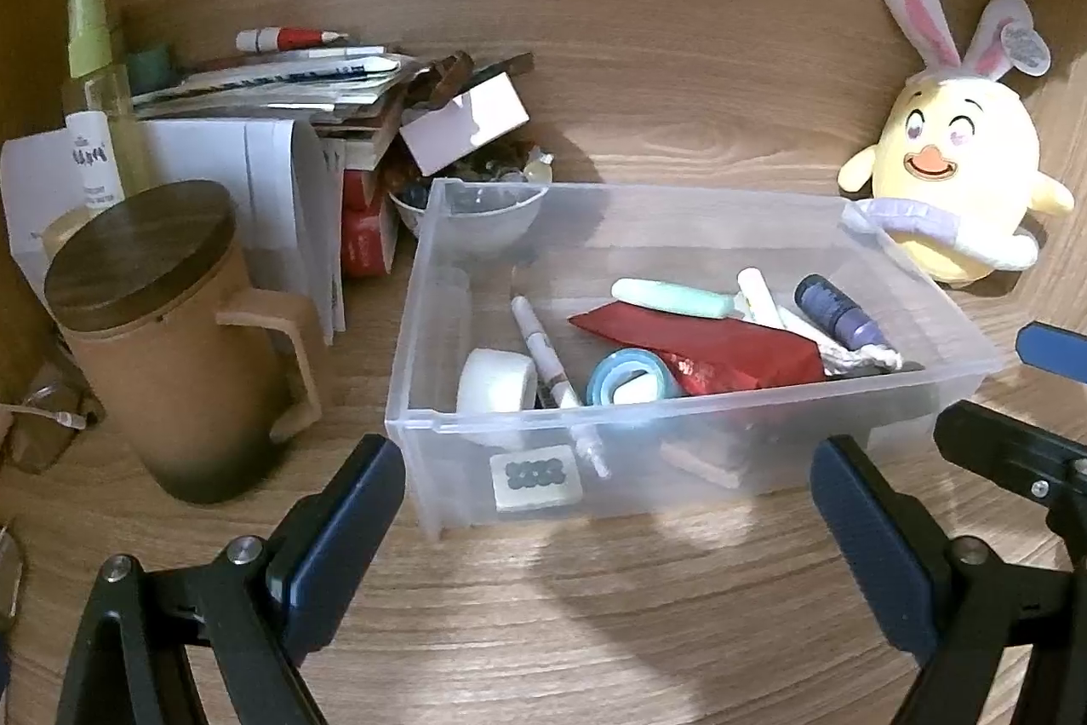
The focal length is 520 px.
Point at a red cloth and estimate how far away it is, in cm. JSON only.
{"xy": [729, 353], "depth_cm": 23.0}
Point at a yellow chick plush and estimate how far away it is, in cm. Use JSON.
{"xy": [951, 165], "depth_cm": 32.5}
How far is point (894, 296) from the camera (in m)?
0.271
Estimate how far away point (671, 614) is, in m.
0.171
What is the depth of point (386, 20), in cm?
29.8
